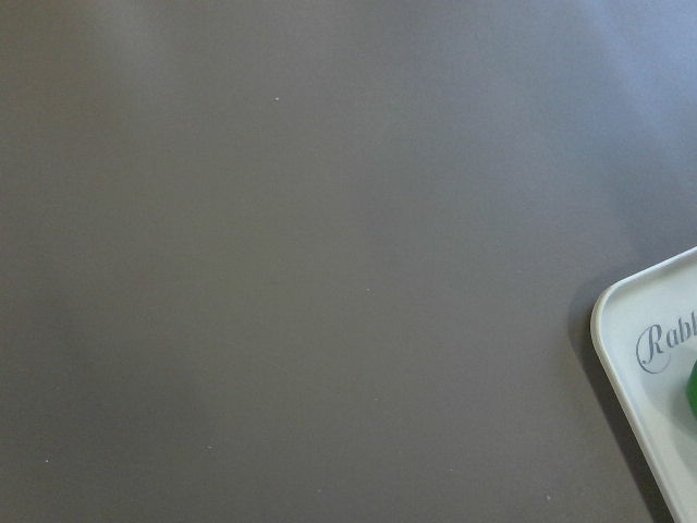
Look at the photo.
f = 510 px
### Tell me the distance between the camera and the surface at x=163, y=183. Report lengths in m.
Relative to the camera, the surface at x=163, y=183 sits at a depth of 0.292 m.

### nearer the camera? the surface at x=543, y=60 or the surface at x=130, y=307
Of the surface at x=543, y=60 and the surface at x=130, y=307, the camera is closer to the surface at x=130, y=307.

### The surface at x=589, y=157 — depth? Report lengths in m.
The surface at x=589, y=157 has a depth from the camera of 0.349 m.

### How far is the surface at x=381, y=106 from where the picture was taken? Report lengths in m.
The surface at x=381, y=106 appears at a camera distance of 0.328 m.

